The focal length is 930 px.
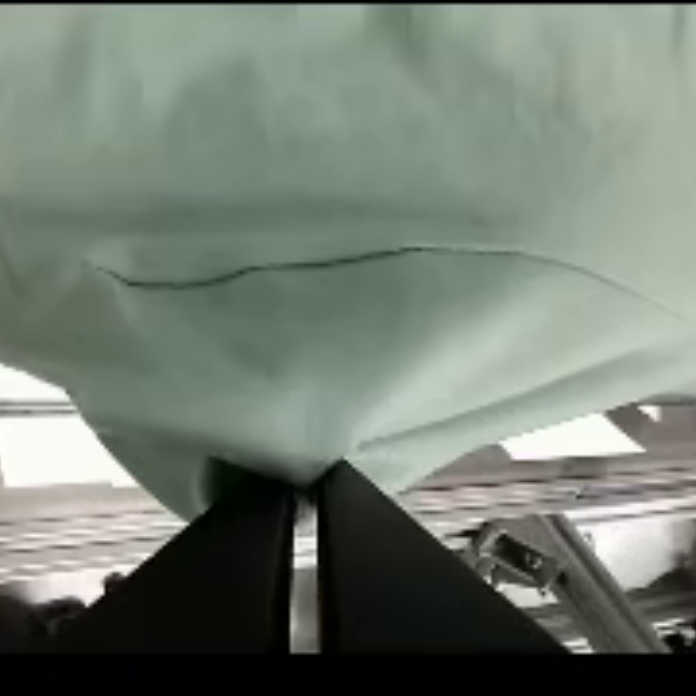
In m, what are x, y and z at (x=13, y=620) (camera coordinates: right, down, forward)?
(-0.128, 0.105, 0.350)

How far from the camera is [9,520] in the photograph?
314 millimetres

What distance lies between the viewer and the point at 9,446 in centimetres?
29.1

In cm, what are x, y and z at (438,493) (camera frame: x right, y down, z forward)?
(4.0, 6.4, 41.1)

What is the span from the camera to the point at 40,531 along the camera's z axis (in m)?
0.324

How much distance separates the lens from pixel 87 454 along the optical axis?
30.7 centimetres

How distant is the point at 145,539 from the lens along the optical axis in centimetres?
34.7

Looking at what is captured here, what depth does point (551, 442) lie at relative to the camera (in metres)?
0.422

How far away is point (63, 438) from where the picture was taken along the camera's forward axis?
29.8 centimetres

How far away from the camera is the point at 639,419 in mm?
437

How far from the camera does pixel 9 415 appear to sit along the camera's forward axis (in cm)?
28.2
